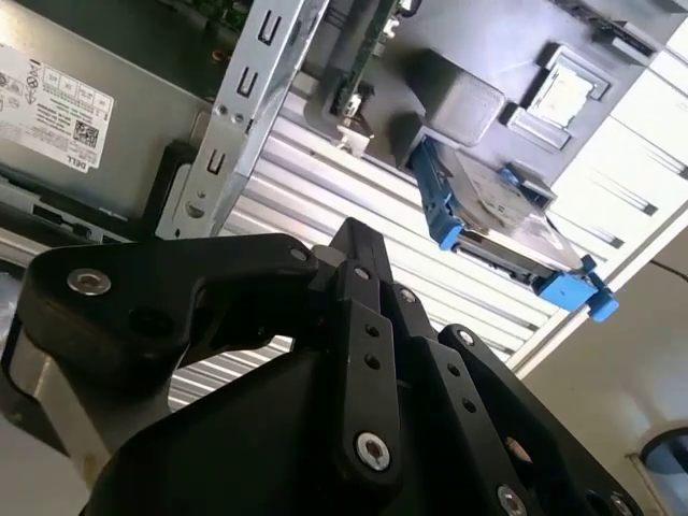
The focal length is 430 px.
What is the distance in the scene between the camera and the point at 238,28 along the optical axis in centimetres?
29.7

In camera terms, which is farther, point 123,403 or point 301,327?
point 301,327

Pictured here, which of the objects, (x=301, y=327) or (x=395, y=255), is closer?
(x=301, y=327)

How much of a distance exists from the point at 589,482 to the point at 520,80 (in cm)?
31.1

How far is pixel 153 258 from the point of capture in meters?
0.084

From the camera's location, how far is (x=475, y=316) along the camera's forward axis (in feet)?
1.484

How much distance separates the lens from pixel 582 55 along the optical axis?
30.6cm

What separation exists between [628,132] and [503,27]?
0.469ft

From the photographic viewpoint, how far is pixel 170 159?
190 mm

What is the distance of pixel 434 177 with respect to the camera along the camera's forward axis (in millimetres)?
264

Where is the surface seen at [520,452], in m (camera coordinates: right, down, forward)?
(0.036, 0.040, 0.086)

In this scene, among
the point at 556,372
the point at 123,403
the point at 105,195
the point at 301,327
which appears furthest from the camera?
the point at 556,372

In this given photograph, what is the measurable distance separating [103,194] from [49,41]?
0.069m

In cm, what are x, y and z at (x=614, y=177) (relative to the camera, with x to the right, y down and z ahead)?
(23.7, -6.9, 36.8)

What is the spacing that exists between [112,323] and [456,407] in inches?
2.41

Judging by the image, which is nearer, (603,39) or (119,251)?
(119,251)

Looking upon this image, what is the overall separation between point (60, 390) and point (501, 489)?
0.233 ft

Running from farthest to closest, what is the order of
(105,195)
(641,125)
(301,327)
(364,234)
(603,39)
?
(641,125)
(603,39)
(105,195)
(364,234)
(301,327)

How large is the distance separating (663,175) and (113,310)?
0.442 meters

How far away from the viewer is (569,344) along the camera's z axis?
1.582 metres

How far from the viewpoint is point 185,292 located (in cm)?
8.0

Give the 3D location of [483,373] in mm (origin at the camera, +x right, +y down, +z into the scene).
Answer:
(34, 28, 104)

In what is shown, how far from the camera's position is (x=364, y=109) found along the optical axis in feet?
1.101
